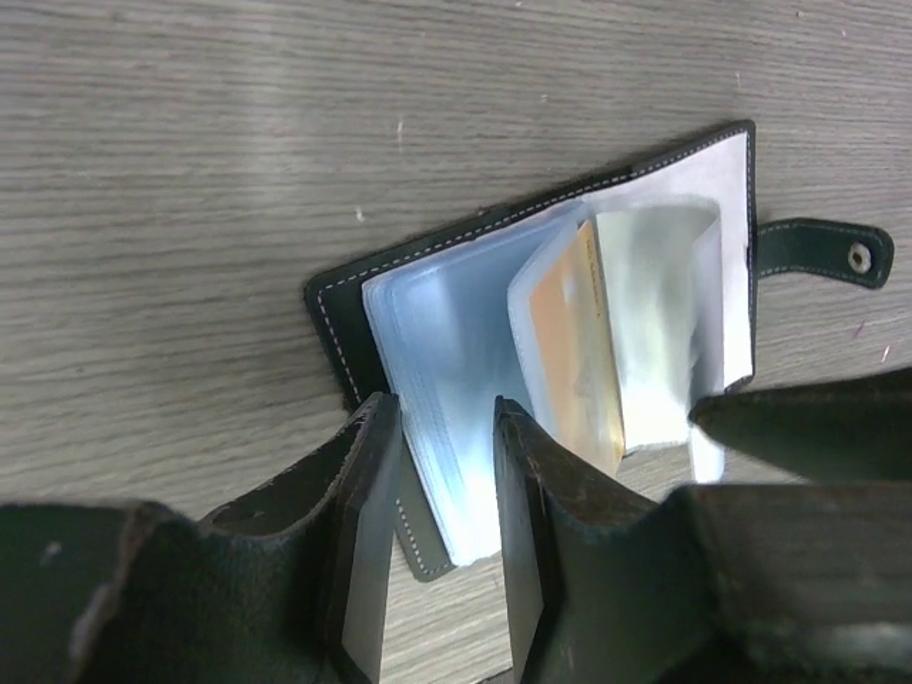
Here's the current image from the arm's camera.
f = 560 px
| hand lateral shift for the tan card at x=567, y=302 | 34 mm to the right |
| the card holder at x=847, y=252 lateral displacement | 129 mm to the right |
